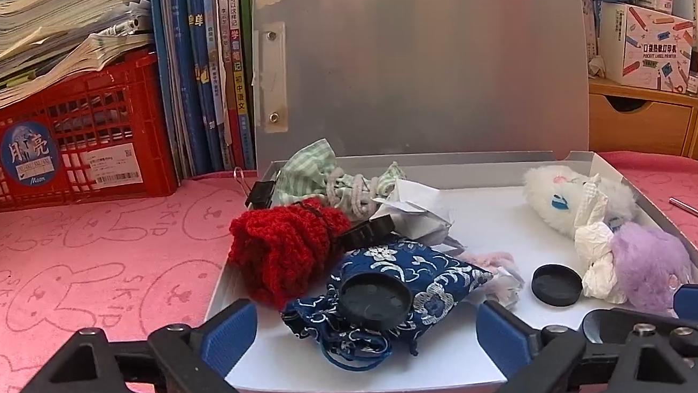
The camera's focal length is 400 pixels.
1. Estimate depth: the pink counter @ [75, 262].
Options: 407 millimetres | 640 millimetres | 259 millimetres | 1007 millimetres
259 millimetres
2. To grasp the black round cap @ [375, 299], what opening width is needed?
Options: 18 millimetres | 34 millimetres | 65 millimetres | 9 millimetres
34 millimetres
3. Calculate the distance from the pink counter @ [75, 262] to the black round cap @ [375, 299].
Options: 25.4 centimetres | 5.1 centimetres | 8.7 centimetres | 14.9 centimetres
25.4 centimetres
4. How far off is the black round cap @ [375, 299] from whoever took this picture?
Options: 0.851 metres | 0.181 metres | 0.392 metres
0.181 metres
